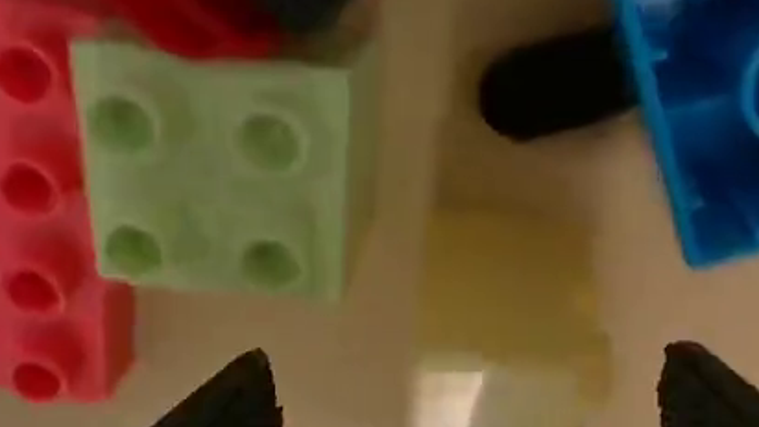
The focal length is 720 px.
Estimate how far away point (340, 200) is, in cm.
8.8
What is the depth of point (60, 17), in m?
0.090
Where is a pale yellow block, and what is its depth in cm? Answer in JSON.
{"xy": [510, 296], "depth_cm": 9.1}
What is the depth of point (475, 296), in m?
0.091
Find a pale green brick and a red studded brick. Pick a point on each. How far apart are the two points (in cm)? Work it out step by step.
Pale green brick: pixel (215, 165), depth: about 8.7 cm
Red studded brick: pixel (0, 176), depth: about 9.8 cm
Offset across the image: about 3.4 cm
Depth offset = 9.8 - 8.7 = 1.1 cm
Straight-line distance = sqrt(offset across the image^2 + depth offset^2) = sqrt(3.4^2 + 1.1^2) = 3.6 cm
